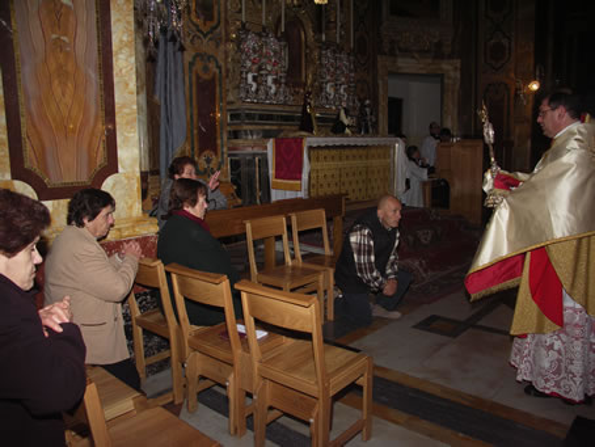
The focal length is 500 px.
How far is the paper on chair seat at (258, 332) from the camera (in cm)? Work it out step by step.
Edges: (236, 327), (267, 335)
Physical span ≈ 18.6 cm
Span in pixels = √((267 - 236)² + (335 - 327)²) = 32 px
Distance = focal length × physical span / span in pixels = 500 × 18.6 / 32 = 290.6 cm
